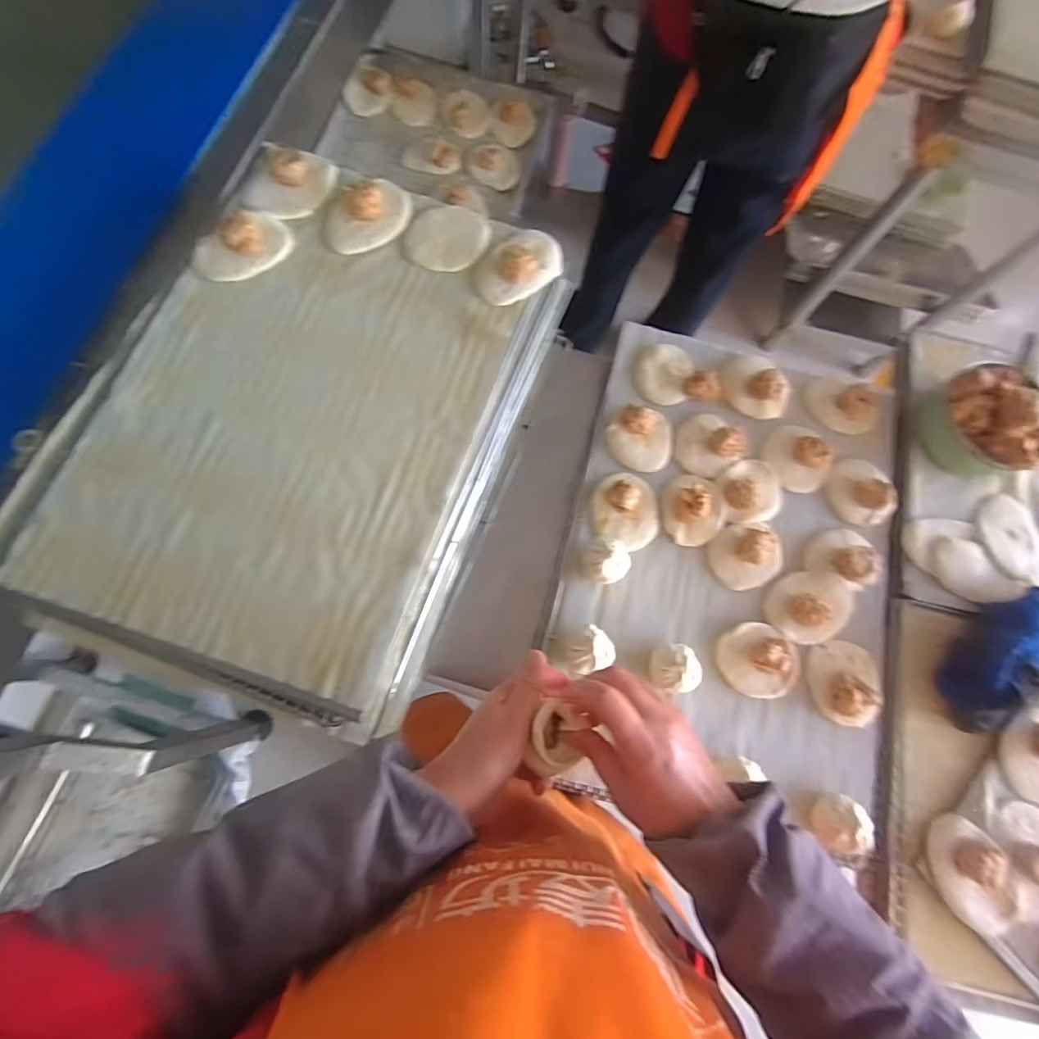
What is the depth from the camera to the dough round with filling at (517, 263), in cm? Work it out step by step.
Edge pixels: (478, 294), (556, 240)
Physical size parallel to the image plane ≈ 11.6 cm
Size in the image = √((556 - 478)² + (294 - 240)²) = 95 px
Focal length ≈ 520 px
Distance from the camera = focal length · physical size / size in the image = 520 · 11.6 / 95 = 63.5 cm
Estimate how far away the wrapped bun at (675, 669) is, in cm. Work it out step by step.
Edge pixels: (647, 669), (702, 669)
Physical size parallel to the image plane ≈ 6.2 cm
Size in the image = 702 - 647 = 55 px
Distance from the camera = focal length · physical size / size in the image = 520 · 6.2 / 55 = 58.6 cm
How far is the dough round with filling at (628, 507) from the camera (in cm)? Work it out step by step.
Edge pixels: (628, 473), (628, 551)
Physical size parallel to the image plane ≈ 9.6 cm
Size in the image = 551 - 473 = 78 px
Distance from the camera = focal length · physical size / size in the image = 520 · 9.6 / 78 = 64.0 cm
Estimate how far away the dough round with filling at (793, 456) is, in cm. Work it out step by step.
Edge pixels: (760, 457), (835, 457)
Physical size parallel to the image plane ≈ 9.7 cm
Size in the image = 835 - 760 = 75 px
Distance from the camera = focal length · physical size / size in the image = 520 · 9.7 / 75 = 67.3 cm
